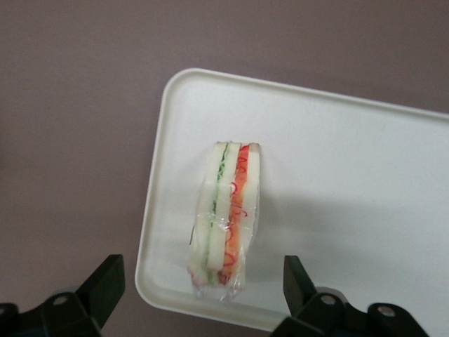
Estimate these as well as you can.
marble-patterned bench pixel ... Not in frame.
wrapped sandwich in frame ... YES.
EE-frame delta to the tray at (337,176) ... 13.1 cm right, 2.6 cm up, 13.1 cm forward.
